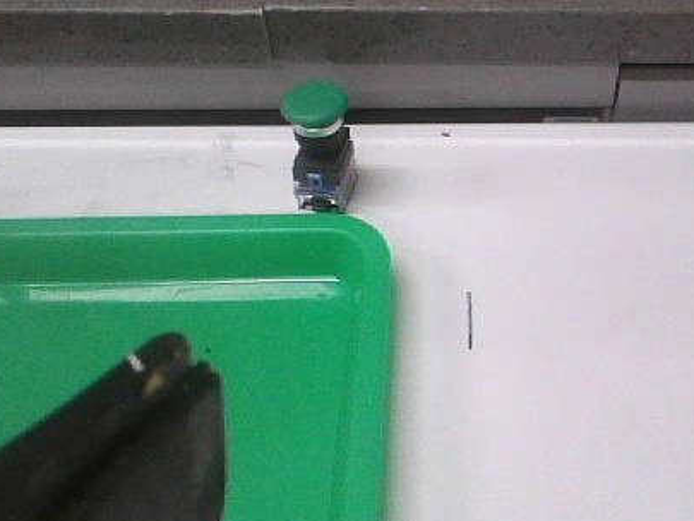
what's the forward distance to the green tray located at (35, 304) from the fingertips along the tool axis
About 30.4 centimetres, forward only.
The green tray: left or right of the hand?
Left.
